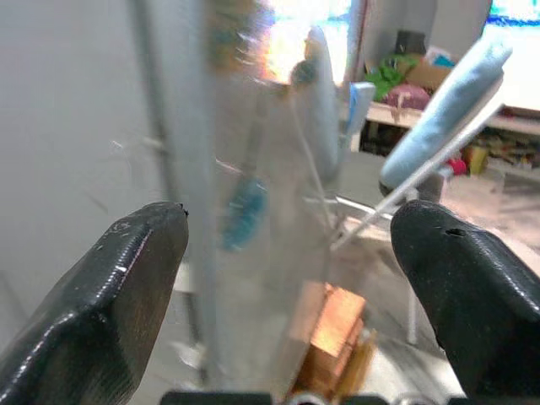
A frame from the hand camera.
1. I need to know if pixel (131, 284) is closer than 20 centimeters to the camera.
yep
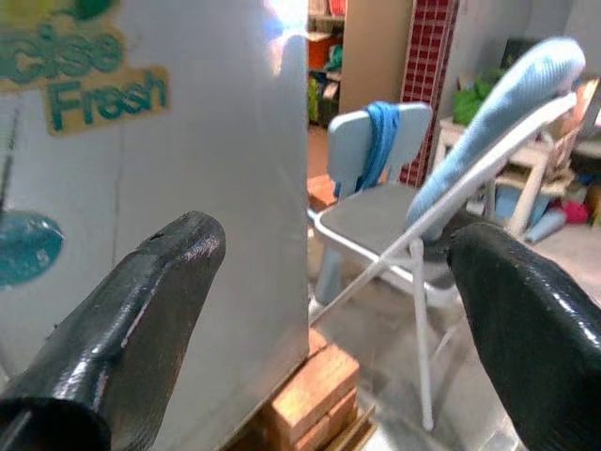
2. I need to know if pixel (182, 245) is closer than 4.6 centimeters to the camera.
nope
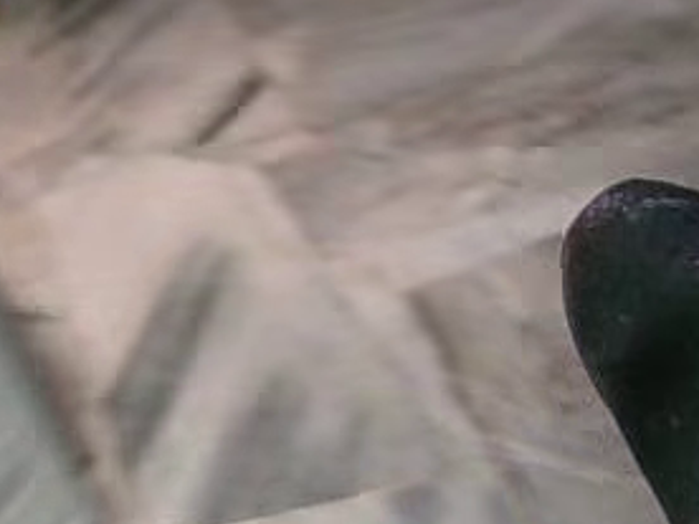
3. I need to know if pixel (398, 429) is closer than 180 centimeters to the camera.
yep
